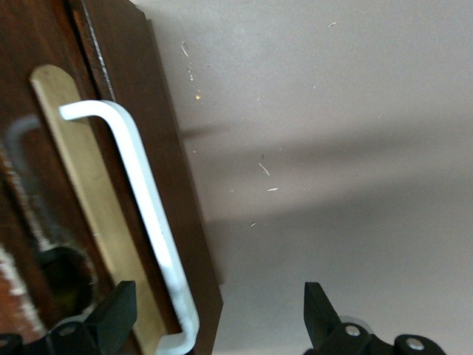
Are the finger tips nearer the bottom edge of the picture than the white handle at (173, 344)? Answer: No.
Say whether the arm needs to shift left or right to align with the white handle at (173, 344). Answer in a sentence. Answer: The white handle at (173, 344) is positioned to the gripper's left.
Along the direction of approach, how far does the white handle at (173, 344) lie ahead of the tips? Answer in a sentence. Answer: Projected onto the approach axis, the distance from the fingertips to the white handle at (173, 344) comes to 1.8 centimetres.
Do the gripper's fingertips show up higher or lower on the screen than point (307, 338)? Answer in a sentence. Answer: The gripper's fingertips are higher in the image.
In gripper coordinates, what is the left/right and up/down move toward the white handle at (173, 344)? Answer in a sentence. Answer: The sideways and vertical offset from the gripper's axis to the white handle at (173, 344) is 3.3 centimetres to the left and 4.7 centimetres down.
